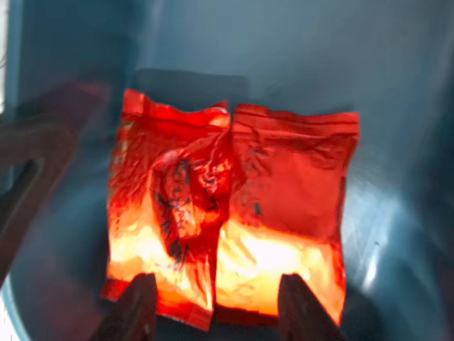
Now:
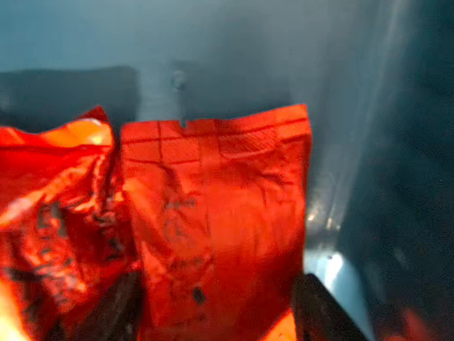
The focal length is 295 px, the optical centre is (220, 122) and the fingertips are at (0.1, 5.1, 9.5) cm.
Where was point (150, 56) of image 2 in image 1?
[255, 70]
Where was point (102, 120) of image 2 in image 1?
[225, 109]
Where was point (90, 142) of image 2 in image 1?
[215, 124]
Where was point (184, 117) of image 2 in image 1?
[273, 107]
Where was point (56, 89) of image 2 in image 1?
[193, 85]
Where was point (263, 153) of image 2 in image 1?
[320, 138]
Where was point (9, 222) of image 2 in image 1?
[162, 164]
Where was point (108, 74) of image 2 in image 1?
[227, 80]
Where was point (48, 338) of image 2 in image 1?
[171, 248]
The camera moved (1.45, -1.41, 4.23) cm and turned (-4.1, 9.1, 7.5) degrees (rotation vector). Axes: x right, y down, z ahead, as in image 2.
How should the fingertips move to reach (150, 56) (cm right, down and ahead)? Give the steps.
In image 1: (255, 70)
Lens distortion: small
With the camera's turn undone = (255, 70) rotated by (4.1, -9.1, -7.5) degrees = (200, 47)
Disparity in x = 200 − 150 = 50 px
Pixels from centre = 200 − 220 = -20 px
Depth = (focal length × move right − pixels from centre × move ahead) / disparity = (295 × 1.45 − (-20) × 4.23) / 50 = (427.75 − (-84.6)) / 50 = 512.35 / 50 = 10.2 cm
Right of the camera ≈ -2.5 cm
Down from the camera ≈ -2.1 cm
Offset = (right, down, depth) − fingertips = (-2.5, -2.1, 10.2) − (0.1, 5.1, 9.5) = (-2.6, -7.2, 0.7) cm
Between the fingers? no
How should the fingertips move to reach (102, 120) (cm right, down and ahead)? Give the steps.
In image 1: (225, 109)
Lens distortion: small
With the camera's turn undone = (225, 109) rotated by (4.1, -9.1, -7.5) degrees = (175, 90)
Disparity in x = 175 − 102 = 73 px
Pixels from centre = 175 − 220 = -45 px
Depth = (focal length × move right − pixels from centre × move ahead) / disparity = (295 × 1.45 − (-45) × 4.23) / 73 = (427.75 − (-190.35)) / 73 = 618.1 / 73 = 8.5 cm
Right of the camera = (x − centre x) × depth / focal length = (102 − 220) × 8.5 / 295 = -3.4 cm
Down from the camera = (y − centre y) × depth / focal length = (120 − 122) × 8.5 / 295 = -0.1 cm
Offset = (right, down, depth) − fingertips = (-3.4, -0.1, 8.5) − (0.1, 5.1, 9.5) = (-3.5, -5.2, -1.0) cm
Between the fingers? no
